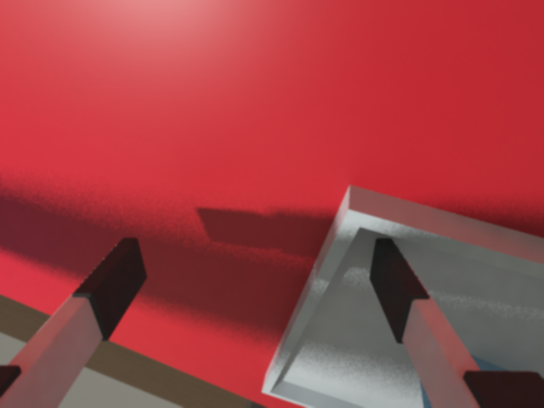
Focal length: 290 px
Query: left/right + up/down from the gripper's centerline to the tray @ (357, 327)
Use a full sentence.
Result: For the TCP to aim directly at the tray, the required in-plane correction is 6.1 centimetres right and 7.1 centimetres down.
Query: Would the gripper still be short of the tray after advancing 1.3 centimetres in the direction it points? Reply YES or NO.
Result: YES
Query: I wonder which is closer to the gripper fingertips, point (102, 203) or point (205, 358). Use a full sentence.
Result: Of point (102, 203) and point (205, 358), the fingers are closer to point (102, 203).
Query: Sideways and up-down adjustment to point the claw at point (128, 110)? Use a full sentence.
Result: Relative to where the gripper currently aims, point (128, 110) lies 5.4 centimetres left and 6.2 centimetres up.
